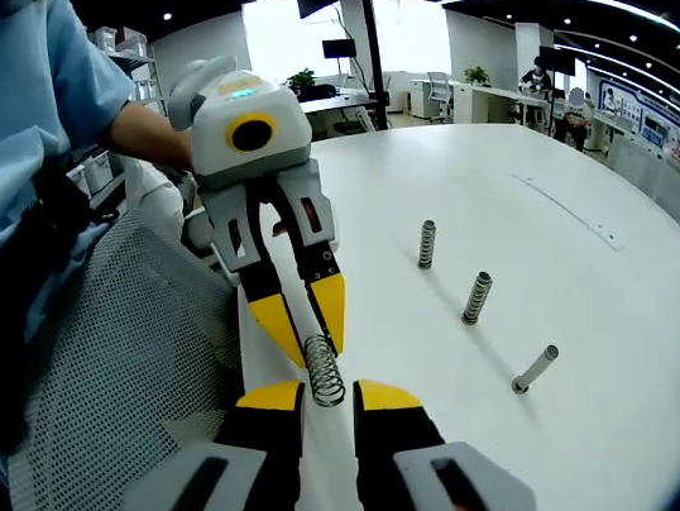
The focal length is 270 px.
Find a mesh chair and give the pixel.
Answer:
(137, 362)

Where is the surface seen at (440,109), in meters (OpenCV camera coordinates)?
(1.664, -2.389, 3.693)

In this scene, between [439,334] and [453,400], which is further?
[439,334]

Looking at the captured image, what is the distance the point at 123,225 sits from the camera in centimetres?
19.2

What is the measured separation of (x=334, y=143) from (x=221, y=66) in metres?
0.645

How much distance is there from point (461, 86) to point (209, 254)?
12.275ft

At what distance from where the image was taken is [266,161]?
15.4 centimetres

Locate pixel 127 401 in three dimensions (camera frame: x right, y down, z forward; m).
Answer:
(-0.160, 0.111, 0.131)

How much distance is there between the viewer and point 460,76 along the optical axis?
377.0cm

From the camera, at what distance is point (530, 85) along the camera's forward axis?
258.0 cm

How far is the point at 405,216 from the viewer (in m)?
0.385

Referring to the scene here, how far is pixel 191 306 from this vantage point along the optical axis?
25.2cm

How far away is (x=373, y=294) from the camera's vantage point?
276 millimetres

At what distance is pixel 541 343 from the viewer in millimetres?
195

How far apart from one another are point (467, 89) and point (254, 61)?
10.248 feet

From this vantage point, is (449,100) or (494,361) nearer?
(494,361)

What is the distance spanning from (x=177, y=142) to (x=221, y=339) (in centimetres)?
21.6

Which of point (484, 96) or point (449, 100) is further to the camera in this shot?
point (449, 100)
